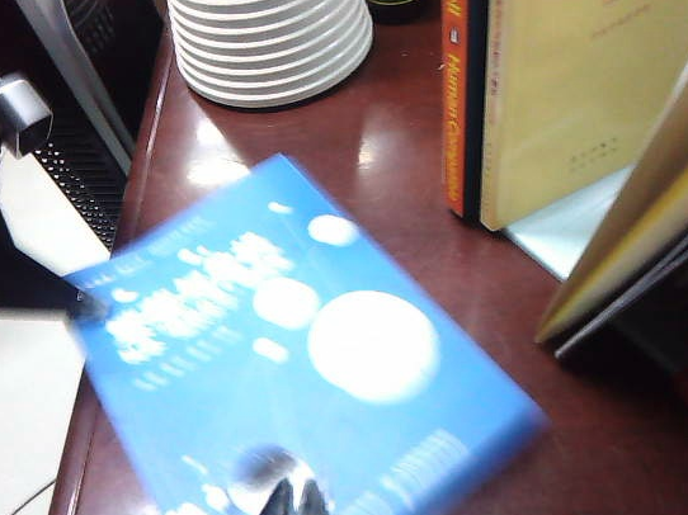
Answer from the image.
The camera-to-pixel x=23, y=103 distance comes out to 299 mm.
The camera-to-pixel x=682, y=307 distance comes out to 288 mm.
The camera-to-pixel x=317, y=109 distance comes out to 454 mm.
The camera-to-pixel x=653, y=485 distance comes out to 259 mm.
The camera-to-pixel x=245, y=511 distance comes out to 268 mm.
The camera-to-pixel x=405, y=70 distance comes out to 465 mm.
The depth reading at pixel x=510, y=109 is 284 mm.
